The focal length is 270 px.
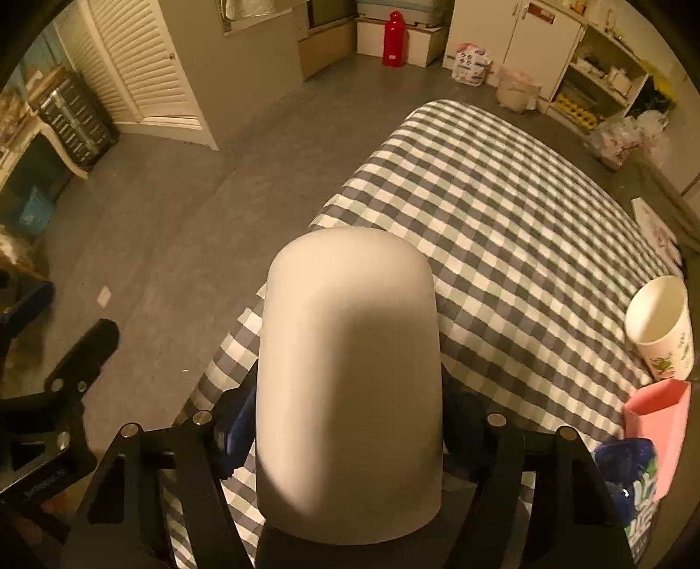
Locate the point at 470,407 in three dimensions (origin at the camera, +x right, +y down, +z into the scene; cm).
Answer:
(4.1, 3.8, 7.8)

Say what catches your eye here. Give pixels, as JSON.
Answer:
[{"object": "pink box", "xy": [661, 429]}, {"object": "paper cup", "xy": [661, 328]}]

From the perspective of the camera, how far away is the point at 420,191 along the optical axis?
172 millimetres

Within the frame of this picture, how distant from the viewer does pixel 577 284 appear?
14.9 centimetres

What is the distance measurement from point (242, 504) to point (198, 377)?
631 mm

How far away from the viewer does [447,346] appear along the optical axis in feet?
0.449

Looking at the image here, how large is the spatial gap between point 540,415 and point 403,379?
12.1 centimetres

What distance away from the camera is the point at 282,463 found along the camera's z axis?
0.064 meters

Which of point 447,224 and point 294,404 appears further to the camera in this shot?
point 447,224

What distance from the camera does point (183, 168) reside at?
2.868 ft

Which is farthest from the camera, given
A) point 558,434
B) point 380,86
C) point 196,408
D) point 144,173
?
point 380,86

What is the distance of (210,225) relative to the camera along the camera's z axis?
0.767 metres

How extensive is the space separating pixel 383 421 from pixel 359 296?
0.117ft

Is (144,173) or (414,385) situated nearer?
(414,385)

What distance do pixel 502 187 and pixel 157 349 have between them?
86.8 centimetres

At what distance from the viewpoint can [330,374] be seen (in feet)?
0.231

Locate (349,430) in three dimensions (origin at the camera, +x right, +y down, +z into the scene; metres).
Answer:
(0.000, 0.036, 0.065)

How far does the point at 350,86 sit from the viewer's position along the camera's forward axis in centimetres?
105.4
